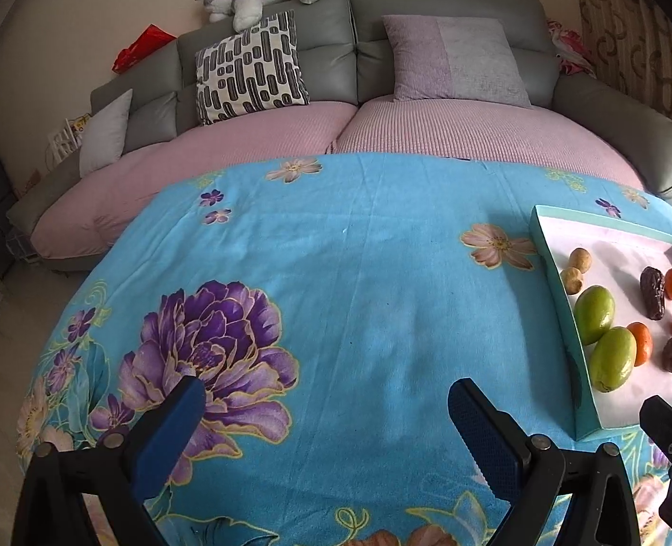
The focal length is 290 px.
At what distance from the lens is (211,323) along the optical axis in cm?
23.9

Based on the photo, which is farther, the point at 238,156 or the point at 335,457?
the point at 238,156

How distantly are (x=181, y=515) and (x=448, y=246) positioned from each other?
31.7 cm

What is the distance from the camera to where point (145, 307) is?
0.861ft

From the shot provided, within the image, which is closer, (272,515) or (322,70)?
(272,515)

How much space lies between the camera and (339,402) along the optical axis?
17.8 centimetres

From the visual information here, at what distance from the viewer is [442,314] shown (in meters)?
0.215

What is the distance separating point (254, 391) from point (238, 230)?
21.2 centimetres

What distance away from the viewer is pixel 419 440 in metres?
0.151

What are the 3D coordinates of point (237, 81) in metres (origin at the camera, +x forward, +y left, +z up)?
(0.744, 0.300, 0.612)

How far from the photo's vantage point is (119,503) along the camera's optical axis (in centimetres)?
3.4

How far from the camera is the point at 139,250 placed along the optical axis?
34.5 centimetres

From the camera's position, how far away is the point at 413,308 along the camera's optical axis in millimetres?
224

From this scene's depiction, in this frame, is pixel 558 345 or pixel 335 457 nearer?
pixel 335 457

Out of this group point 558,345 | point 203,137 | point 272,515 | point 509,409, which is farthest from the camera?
point 203,137

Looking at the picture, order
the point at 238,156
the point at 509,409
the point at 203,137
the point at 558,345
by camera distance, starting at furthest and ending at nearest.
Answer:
1. the point at 203,137
2. the point at 238,156
3. the point at 558,345
4. the point at 509,409

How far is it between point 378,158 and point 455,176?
0.392ft

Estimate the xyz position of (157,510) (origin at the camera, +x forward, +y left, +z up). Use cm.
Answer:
(12.0, 12.1, -15.9)

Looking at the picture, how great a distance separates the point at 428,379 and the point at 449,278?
9.7 cm

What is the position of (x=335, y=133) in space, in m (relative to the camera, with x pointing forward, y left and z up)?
(0.654, 0.000, 0.340)

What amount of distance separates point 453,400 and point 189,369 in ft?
0.653

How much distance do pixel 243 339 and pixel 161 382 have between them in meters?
0.084

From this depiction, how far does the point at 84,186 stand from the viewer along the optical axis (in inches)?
34.84
